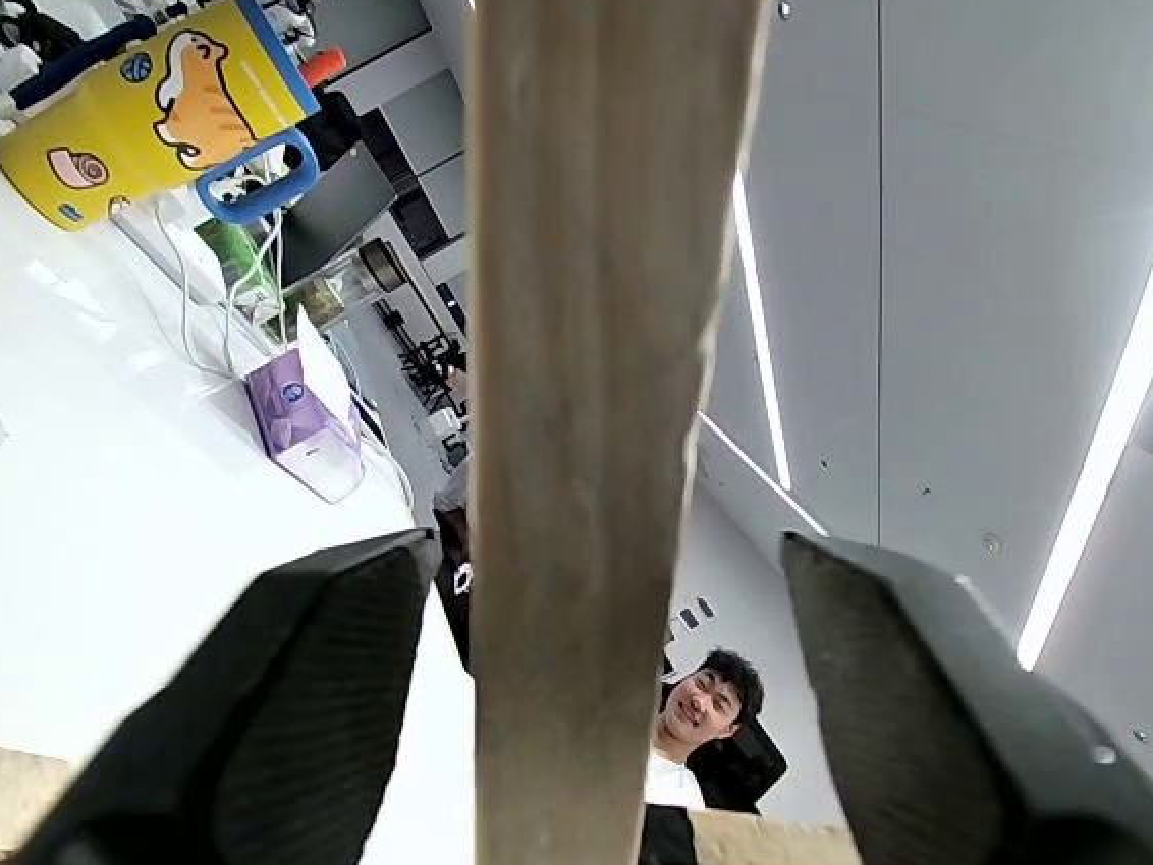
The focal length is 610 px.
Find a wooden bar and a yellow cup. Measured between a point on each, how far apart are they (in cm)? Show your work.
Wooden bar: at (614, 80), depth ≈ 4.9 cm
Yellow cup: at (202, 96), depth ≈ 41.6 cm
Difference across the image ≈ 36.4 cm
Depth difference = 41.6 - 4.9 = 36.7 cm
Straight-line distance = √(difference across the image² + depth difference²) = √(36.4² + 36.7²) = 51.7 cm
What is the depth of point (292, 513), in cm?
53.3
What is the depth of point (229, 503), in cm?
44.0
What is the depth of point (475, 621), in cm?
7.3
